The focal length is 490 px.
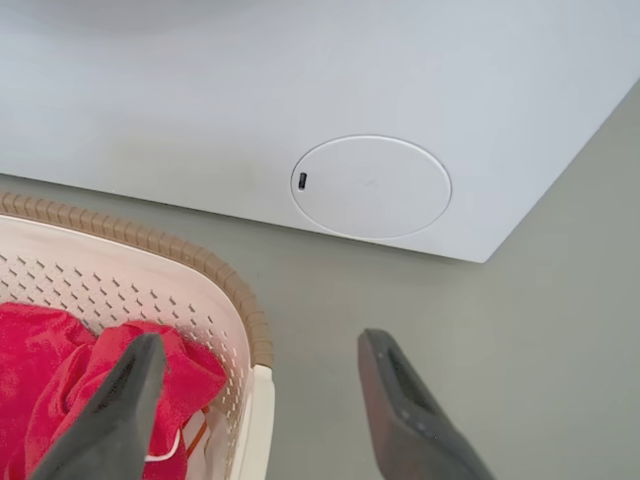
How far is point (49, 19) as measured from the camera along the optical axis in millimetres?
274

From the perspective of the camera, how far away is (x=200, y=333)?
28.6cm

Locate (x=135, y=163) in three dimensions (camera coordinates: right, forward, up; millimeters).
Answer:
(-142, 368, 60)

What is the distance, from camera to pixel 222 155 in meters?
0.346

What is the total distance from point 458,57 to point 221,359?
0.204 meters

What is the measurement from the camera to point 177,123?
12.92 inches

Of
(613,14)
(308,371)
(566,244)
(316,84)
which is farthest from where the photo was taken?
(566,244)

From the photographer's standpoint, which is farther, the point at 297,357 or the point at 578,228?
the point at 578,228

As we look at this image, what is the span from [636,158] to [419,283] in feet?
0.843

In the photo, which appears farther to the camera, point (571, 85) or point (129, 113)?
point (129, 113)

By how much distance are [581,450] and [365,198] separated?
0.228 metres

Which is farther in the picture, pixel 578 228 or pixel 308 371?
pixel 578 228

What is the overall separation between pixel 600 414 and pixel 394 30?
29.4 cm

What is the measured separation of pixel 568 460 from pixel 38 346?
14.44 inches

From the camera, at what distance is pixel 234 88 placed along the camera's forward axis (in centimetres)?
29.7

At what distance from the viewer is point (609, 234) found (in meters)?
0.447

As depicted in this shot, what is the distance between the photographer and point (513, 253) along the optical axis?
426 mm

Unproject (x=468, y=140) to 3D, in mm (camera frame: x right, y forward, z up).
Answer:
(84, 306, 57)

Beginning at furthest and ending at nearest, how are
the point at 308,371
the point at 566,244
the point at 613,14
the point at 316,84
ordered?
the point at 566,244, the point at 308,371, the point at 316,84, the point at 613,14

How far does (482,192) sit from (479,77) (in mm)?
89

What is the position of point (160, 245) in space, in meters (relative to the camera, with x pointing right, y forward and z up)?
(-0.083, 0.245, -0.003)

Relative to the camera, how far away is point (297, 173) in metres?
0.350

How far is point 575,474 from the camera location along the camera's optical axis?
33.0cm
